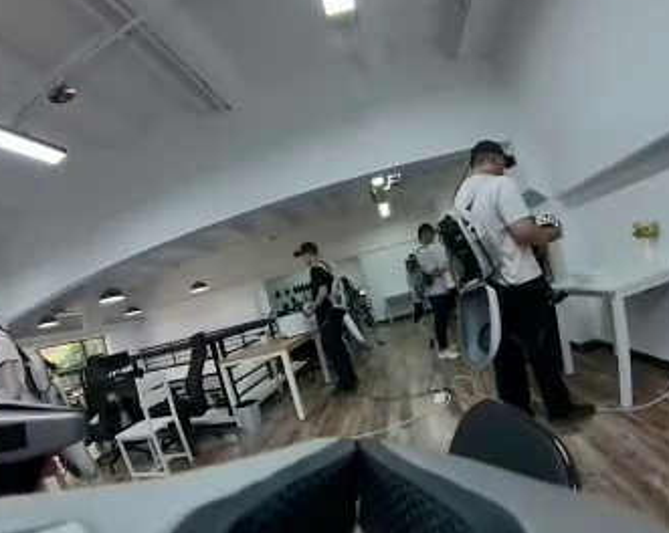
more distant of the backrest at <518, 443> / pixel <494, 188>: pixel <494, 188>
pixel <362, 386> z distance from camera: 350 centimeters
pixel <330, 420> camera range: 266 centimeters
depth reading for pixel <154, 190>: 349 centimeters
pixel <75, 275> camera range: 375 centimeters
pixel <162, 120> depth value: 340 centimeters
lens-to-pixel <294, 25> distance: 243 centimeters
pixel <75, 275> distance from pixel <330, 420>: 413 centimeters
